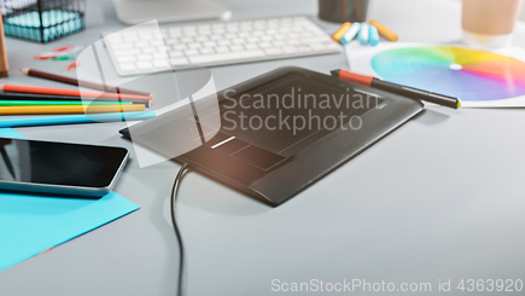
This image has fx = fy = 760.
- What length does the white keyboard at column 215, row 44 have? Give it in millimetres. Leave out the unit.
= 248
- As seen in the photo, which lies farther from the camera: the white keyboard at column 215, row 44 or the yellow pencil at column 53, row 110?
= white keyboard
- what depth is the blue pencil at column 63, row 119 at
Give it in millimetres. Leave out the unit.
= 661
- how long is the black drawing tablet at column 278, row 131 actually, not in the image
Give it in millimetres. Leave out the unit.
= 250
